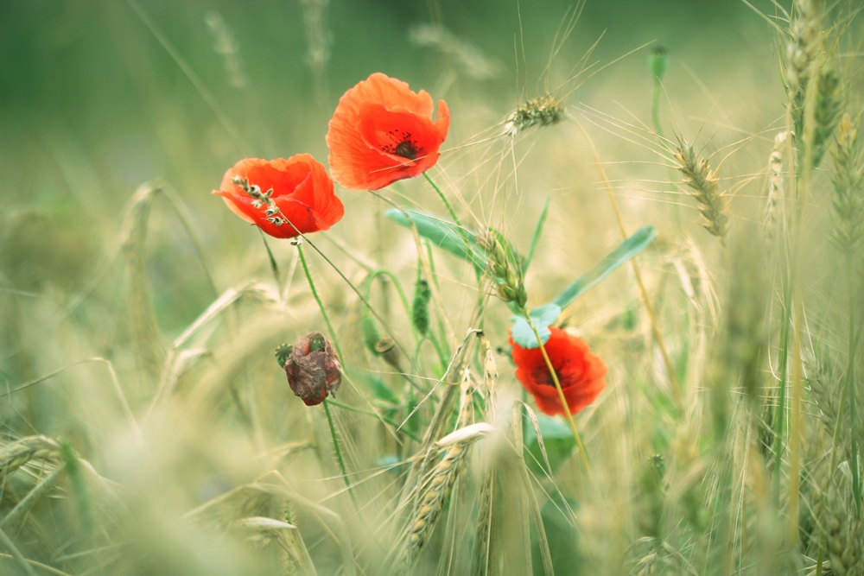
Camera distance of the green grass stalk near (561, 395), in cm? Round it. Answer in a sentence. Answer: The camera is separated from the green grass stalk near (561, 395) by 39 cm.
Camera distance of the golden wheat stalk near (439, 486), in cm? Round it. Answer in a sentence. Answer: The camera is separated from the golden wheat stalk near (439, 486) by 35 cm.
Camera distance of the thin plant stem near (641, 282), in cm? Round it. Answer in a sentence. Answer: The camera is separated from the thin plant stem near (641, 282) by 49 cm.
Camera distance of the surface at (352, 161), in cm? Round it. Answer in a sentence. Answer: The camera is separated from the surface at (352, 161) by 42 cm.
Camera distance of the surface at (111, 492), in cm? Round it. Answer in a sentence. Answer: The camera is separated from the surface at (111, 492) by 39 cm.
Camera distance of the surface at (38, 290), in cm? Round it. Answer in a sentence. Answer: The camera is separated from the surface at (38, 290) by 72 cm.
